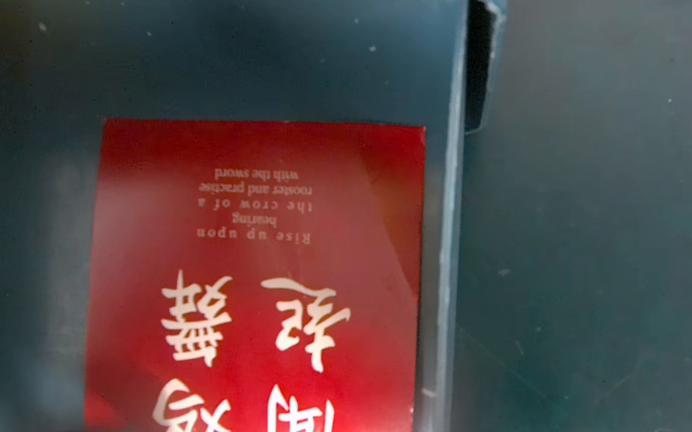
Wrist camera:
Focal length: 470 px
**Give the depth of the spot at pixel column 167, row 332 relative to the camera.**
14.6 cm

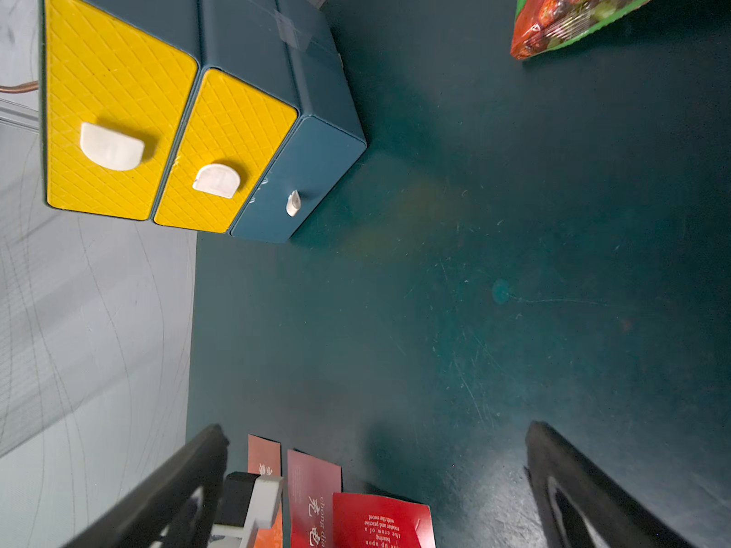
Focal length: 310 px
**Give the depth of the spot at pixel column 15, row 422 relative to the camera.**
58.1 cm

